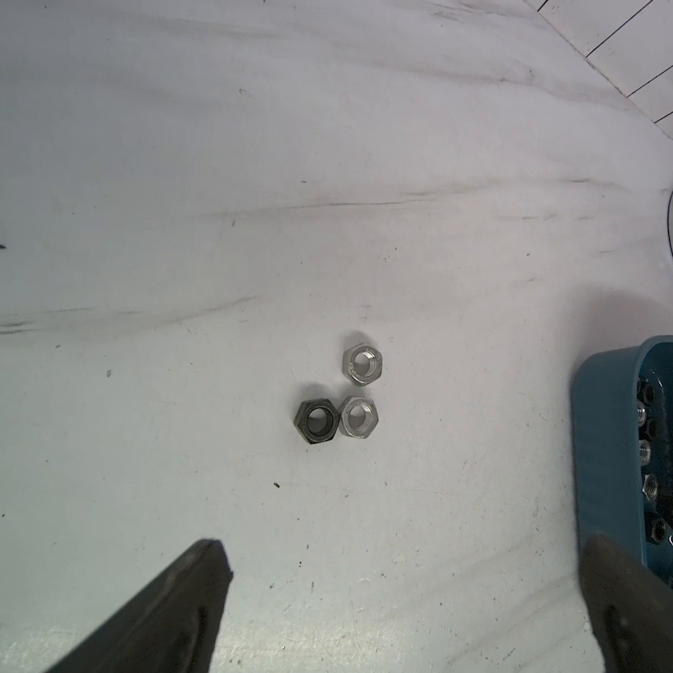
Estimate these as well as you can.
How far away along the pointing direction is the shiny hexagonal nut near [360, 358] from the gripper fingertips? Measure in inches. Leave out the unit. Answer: 6
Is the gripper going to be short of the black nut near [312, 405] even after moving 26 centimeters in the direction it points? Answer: No.
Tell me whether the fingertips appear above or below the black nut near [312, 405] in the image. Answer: Below.
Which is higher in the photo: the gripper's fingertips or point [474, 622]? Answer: The gripper's fingertips.
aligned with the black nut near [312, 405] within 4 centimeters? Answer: No.
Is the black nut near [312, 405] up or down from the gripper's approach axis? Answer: down
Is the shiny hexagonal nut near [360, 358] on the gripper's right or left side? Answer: left
